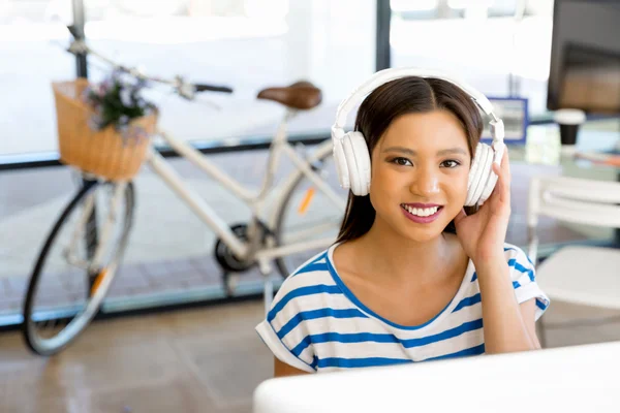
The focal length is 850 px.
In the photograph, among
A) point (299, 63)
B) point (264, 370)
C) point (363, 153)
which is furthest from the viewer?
point (299, 63)

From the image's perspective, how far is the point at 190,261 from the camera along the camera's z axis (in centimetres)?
375

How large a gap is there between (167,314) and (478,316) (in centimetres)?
255

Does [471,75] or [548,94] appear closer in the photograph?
[548,94]

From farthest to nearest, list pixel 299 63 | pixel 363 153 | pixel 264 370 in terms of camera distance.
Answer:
pixel 299 63, pixel 264 370, pixel 363 153

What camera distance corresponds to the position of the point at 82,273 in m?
3.44

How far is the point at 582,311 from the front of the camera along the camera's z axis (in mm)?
3553

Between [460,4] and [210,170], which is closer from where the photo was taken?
[210,170]

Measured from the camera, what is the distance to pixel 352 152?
1132 millimetres

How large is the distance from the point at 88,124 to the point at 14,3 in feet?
2.79

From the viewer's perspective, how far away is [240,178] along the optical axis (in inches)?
143

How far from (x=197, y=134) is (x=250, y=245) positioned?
66 centimetres

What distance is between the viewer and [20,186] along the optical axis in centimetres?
334

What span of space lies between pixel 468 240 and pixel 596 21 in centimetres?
217

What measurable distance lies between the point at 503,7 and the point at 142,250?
6.37ft

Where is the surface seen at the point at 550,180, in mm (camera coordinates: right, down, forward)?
(719, -79, 2529)

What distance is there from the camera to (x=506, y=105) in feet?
9.93

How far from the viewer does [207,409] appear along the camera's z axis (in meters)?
2.75

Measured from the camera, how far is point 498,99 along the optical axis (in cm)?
302

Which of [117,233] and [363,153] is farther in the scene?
[117,233]

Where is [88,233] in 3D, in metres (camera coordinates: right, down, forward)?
(-0.88, 0.11, 3.34)

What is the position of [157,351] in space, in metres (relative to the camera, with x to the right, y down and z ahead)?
(-0.57, 0.55, 3.19)

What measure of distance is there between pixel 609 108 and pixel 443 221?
2311mm
